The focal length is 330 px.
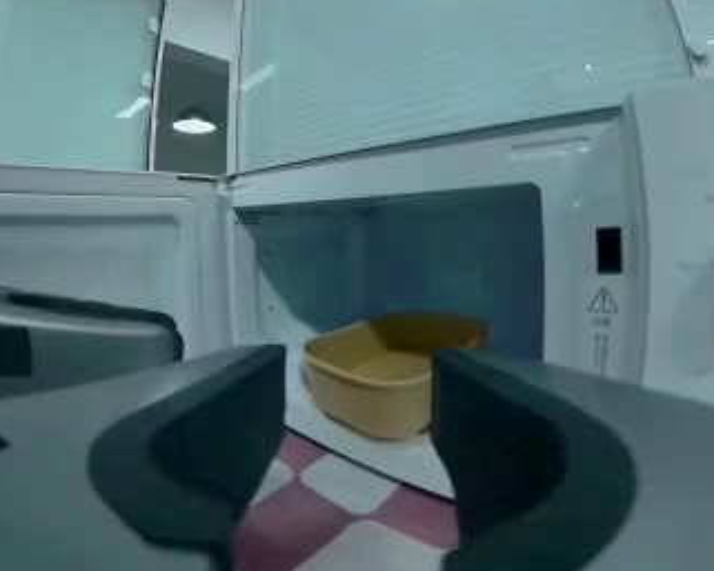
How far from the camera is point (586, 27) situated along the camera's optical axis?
0.358 meters

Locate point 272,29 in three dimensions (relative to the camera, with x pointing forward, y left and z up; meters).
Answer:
(0.751, 0.246, 0.712)

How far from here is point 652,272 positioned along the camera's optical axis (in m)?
0.108

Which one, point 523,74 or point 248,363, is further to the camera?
point 523,74

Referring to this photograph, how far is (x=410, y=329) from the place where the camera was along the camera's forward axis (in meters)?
0.365

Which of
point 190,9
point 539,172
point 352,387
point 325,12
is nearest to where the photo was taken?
point 539,172

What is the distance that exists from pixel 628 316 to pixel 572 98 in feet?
1.460

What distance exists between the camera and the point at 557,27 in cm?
38.2

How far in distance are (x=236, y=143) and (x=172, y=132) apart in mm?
881

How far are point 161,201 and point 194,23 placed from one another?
1.765 metres

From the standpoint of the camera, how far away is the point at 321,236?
1.468 feet

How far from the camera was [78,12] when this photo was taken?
98.3cm

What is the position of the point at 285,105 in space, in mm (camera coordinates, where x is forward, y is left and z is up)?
(763, 186, 455)

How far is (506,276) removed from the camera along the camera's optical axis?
0.434 m

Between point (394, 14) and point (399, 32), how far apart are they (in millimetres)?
47

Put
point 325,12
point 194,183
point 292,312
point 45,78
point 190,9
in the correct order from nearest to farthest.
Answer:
point 194,183 → point 292,312 → point 325,12 → point 45,78 → point 190,9

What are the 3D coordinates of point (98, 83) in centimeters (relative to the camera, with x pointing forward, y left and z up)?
(116.2, 126.3, 88.9)

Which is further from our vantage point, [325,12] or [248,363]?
[325,12]

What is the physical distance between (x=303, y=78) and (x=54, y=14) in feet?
4.975

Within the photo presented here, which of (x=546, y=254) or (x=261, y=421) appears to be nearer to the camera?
(x=261, y=421)

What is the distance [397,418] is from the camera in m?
0.234

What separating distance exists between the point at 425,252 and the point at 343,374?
29.7 cm

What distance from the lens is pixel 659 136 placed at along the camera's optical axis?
3.68 inches
